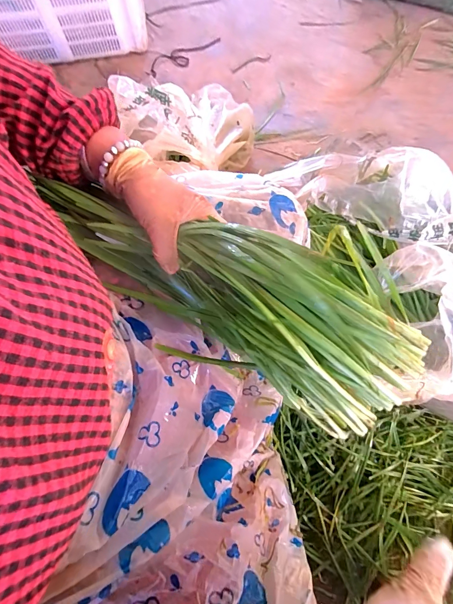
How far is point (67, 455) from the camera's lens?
20.5 cm

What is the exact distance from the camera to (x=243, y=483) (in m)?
0.43

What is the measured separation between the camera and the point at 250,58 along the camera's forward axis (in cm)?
129.4

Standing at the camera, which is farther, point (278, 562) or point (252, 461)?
point (252, 461)

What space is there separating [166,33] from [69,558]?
5.816 ft

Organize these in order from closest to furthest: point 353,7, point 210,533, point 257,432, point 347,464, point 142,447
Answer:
1. point 142,447
2. point 210,533
3. point 257,432
4. point 347,464
5. point 353,7

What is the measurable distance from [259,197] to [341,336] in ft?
0.84

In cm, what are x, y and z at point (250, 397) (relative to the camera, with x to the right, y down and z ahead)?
(3.6, 14.2, 48.2)

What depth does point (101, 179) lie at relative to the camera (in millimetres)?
339

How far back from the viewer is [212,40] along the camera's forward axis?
133.8 centimetres

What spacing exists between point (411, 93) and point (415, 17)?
1.600 feet

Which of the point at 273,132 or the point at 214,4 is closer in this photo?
the point at 273,132

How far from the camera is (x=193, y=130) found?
69.3 cm

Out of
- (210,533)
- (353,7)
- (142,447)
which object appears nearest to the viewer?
(142,447)

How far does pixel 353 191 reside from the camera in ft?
2.03

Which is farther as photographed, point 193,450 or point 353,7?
point 353,7

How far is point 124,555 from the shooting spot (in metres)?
0.30

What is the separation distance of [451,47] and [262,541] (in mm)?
1751

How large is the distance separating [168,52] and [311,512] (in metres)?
1.63

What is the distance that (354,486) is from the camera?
2.080ft

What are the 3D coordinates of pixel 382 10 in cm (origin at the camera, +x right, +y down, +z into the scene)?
(62.8, -116.4, 135.6)

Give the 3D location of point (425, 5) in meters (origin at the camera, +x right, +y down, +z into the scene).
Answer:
(0.794, -1.174, 1.341)

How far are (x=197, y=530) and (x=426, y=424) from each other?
0.60 m
